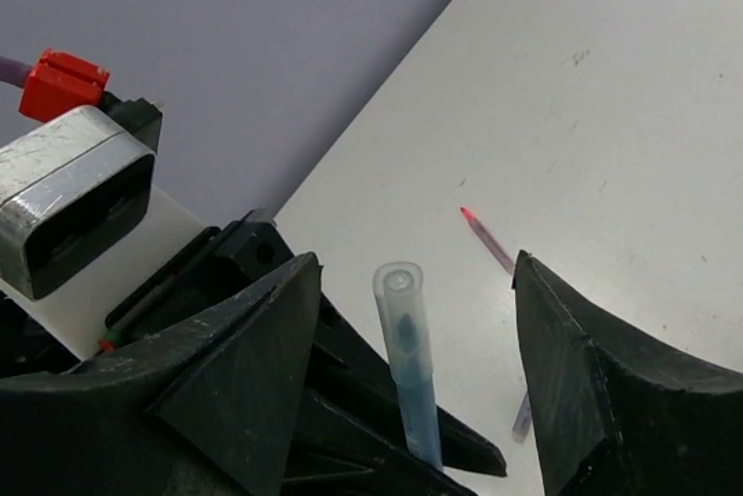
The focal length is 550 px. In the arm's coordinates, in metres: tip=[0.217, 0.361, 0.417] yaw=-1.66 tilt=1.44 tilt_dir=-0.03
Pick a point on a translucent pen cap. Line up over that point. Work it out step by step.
Translucent pen cap: at (397, 279)
Where the gripper would land: (623, 448)
Offset right in the image ≈ 0.002 m
Offset up in the image ≈ -0.009 m (measured in the arm's xy plane; from this camera angle, the point appears above the landing spot)
Image right, in the arm's axes = (cos(yaw), sin(yaw)) = (cos(-1.66), sin(-1.66)) = (-0.089, -0.996)
Image up, in the arm's axes = (-sin(yaw), cos(yaw)) = (0.996, -0.089)
Move = offset right * image right + offset up * image up = 0.002 * (-0.089, -0.996) + (-0.009) * (0.996, -0.089) = (-0.009, -0.001) m
Goal = tip + move = (0.217, 0.361) + (-0.009, -0.001) = (0.208, 0.360) m
Length of the move = sqrt((-0.009)^2 + (-0.001)^2) = 0.009 m
Lined up before the move (within 0.02 m)? 0.009 < 0.02, so yes
